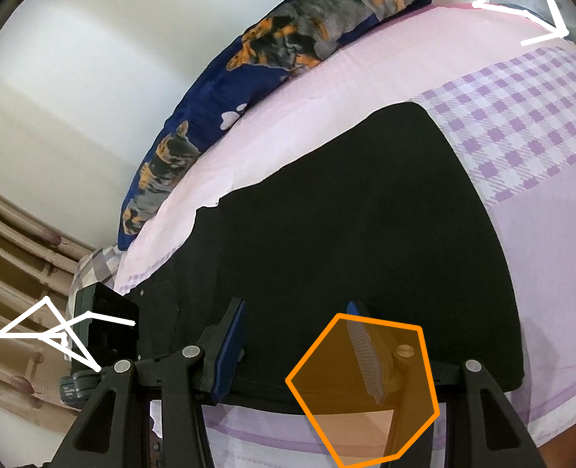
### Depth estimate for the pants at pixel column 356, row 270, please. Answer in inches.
5.5 inches

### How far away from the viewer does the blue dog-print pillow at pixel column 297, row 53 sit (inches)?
13.2 inches

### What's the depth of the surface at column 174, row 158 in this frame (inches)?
19.2 inches

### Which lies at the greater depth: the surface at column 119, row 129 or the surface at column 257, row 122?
the surface at column 119, row 129

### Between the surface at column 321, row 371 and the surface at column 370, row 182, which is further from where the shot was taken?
the surface at column 370, row 182

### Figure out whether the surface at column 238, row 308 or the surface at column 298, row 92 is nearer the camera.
the surface at column 238, row 308

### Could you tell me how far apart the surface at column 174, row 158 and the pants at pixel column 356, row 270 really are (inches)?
19.5 inches

